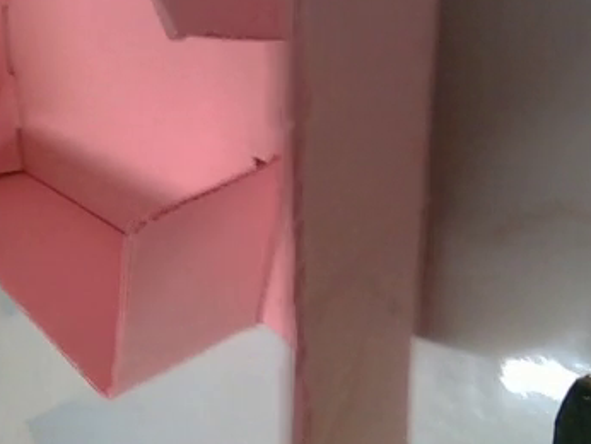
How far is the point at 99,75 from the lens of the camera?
0.611ft

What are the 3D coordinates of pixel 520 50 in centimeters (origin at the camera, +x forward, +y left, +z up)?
(9.9, -3.2, 2.5)

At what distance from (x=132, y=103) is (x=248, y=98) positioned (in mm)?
49

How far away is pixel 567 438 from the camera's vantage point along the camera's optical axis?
0.10 m

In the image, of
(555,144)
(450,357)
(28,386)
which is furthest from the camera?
(28,386)

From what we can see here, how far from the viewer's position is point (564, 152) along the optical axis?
0.10 meters

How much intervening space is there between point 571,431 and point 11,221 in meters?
0.17

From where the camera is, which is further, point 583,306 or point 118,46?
point 118,46

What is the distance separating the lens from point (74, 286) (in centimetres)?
17.6

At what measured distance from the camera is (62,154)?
21.9cm

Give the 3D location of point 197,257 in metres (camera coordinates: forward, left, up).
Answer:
(0.124, 0.018, -0.006)

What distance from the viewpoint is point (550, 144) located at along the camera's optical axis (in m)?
0.10

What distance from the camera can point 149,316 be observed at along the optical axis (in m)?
0.12

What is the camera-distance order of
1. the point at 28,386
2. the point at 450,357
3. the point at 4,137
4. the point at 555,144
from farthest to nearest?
the point at 28,386 > the point at 4,137 > the point at 450,357 > the point at 555,144

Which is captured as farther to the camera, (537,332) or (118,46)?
(118,46)

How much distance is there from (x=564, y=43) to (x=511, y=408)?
0.196ft

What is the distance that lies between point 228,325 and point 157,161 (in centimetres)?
5.4

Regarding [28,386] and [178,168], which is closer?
[178,168]

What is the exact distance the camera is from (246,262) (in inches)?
5.34

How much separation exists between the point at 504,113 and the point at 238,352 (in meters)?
0.10

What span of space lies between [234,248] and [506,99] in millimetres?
56

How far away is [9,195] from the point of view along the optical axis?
0.23m

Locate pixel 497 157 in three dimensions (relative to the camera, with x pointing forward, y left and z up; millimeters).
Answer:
(106, -31, 10)
